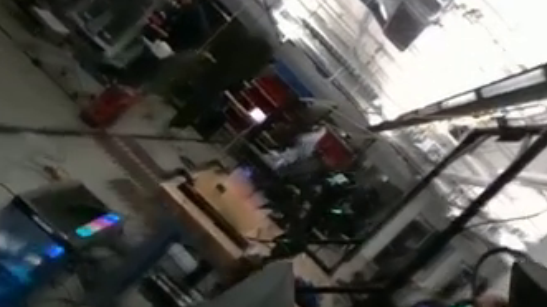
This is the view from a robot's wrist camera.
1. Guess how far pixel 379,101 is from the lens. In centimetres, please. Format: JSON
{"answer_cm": 511.1}
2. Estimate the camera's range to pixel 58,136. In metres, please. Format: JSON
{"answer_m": 3.854}
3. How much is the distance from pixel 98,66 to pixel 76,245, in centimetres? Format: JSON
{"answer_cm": 367.9}
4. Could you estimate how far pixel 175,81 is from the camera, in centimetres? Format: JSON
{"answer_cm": 516.4}
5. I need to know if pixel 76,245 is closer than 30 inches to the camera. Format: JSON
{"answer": false}
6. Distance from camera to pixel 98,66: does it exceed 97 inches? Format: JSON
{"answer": true}
